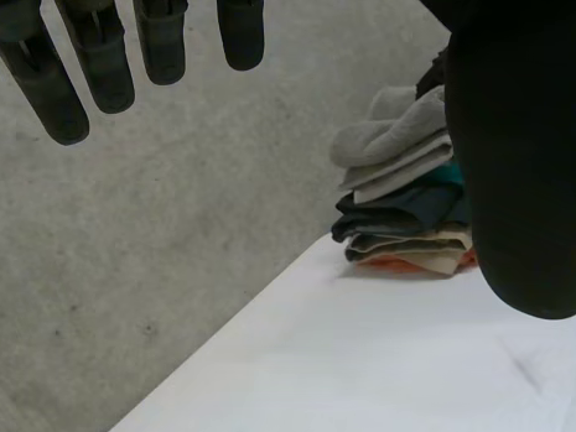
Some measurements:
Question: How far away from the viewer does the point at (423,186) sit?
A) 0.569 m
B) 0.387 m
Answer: A)

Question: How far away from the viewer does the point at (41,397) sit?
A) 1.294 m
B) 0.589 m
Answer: B)

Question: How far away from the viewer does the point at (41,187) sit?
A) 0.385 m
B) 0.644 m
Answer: B)

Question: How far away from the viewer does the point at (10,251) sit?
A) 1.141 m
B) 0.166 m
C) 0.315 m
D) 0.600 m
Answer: D)

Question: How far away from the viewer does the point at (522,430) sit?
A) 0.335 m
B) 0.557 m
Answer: A)

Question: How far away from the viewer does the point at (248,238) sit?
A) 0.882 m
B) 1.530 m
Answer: A)

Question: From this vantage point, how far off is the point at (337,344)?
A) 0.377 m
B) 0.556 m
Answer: B)

